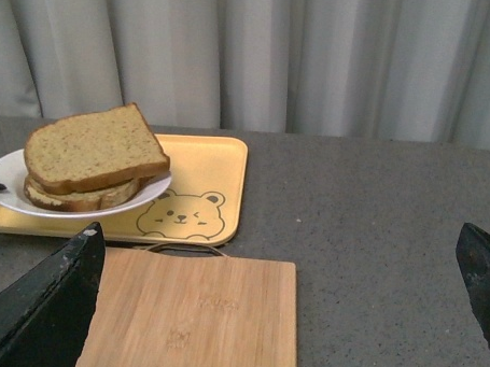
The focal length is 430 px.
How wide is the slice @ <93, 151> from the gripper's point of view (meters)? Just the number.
0.141
